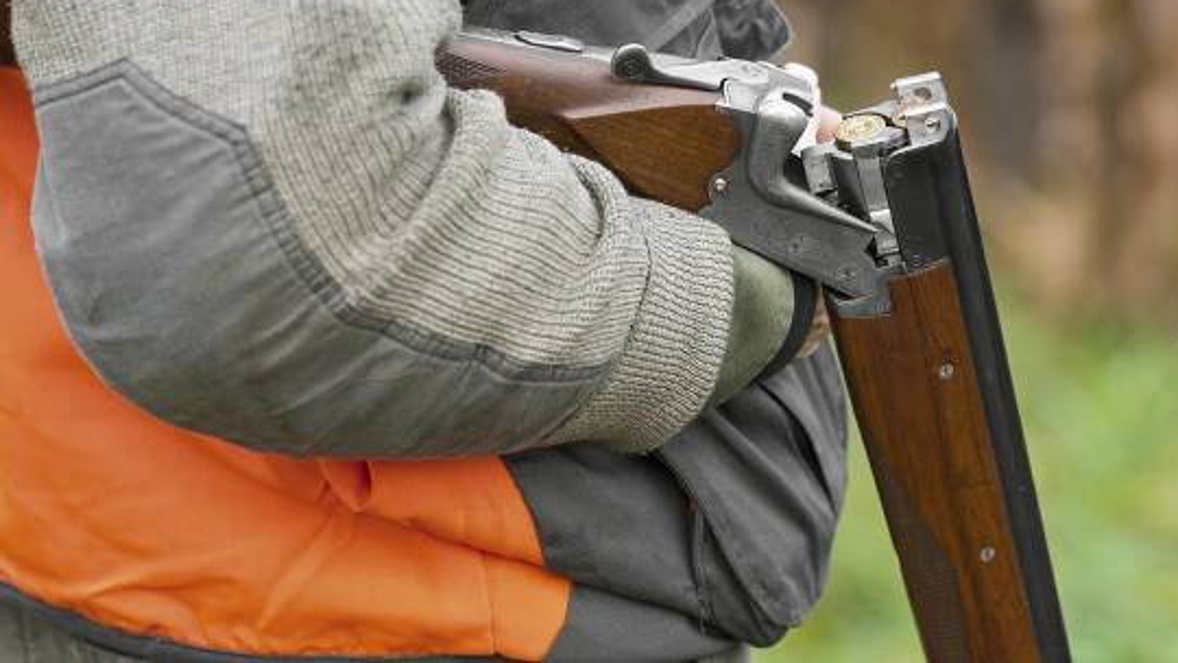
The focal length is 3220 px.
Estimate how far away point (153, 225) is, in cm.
108.1
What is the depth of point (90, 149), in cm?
108.7
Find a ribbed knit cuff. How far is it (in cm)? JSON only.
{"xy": [666, 336], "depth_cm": 121.0}
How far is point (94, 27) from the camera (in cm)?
108.6
